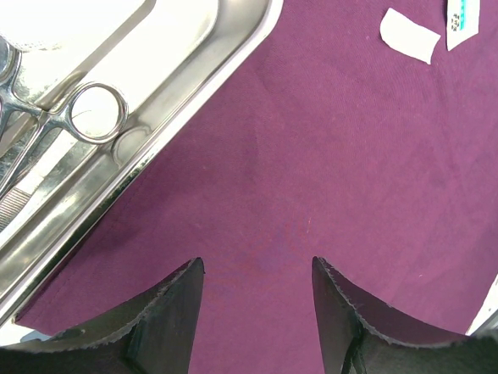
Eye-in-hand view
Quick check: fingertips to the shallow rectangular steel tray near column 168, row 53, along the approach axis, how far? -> About 8.2cm.
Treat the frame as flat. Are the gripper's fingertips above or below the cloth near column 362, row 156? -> The gripper's fingertips appear below the cloth near column 362, row 156 in the frame.
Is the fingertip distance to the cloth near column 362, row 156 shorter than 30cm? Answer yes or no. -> yes
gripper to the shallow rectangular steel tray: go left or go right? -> Left, as far as I can tell.
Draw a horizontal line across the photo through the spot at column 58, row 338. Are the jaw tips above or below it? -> The jaw tips appear above the spot at column 58, row 338 in the photo.
